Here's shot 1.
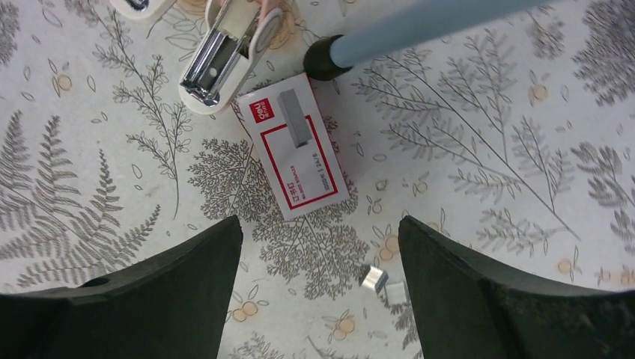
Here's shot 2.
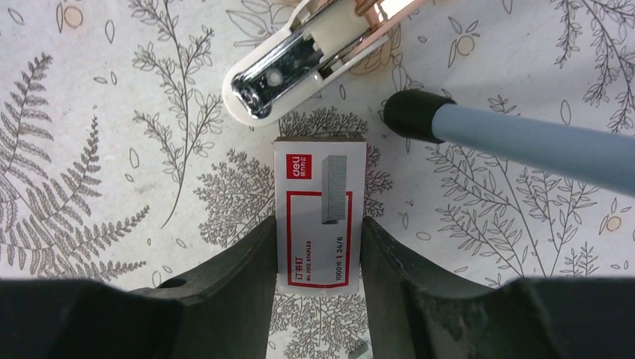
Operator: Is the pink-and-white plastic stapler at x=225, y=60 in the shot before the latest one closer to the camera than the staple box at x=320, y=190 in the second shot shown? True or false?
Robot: False
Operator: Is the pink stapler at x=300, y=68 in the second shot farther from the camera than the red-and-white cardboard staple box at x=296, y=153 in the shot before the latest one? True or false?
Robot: False
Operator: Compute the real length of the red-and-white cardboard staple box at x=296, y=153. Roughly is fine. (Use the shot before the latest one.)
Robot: About 7 cm
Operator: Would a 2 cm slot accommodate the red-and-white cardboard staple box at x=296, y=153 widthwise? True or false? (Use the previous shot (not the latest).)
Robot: False
